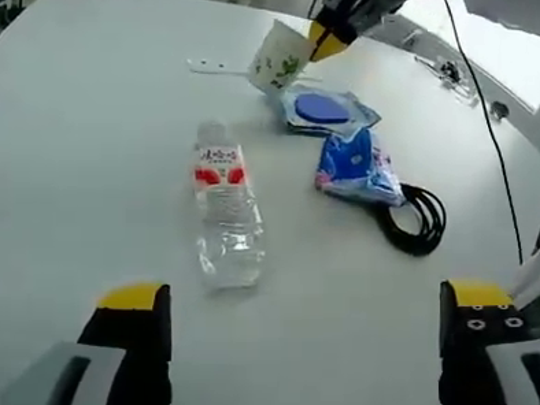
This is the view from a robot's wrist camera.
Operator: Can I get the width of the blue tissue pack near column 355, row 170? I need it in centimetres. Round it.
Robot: 10 centimetres.
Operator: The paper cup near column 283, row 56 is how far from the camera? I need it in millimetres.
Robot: 318 millimetres.
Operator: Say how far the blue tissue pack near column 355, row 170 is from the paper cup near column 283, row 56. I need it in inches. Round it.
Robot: 7 inches.
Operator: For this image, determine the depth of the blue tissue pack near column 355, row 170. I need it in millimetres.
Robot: 378 millimetres.
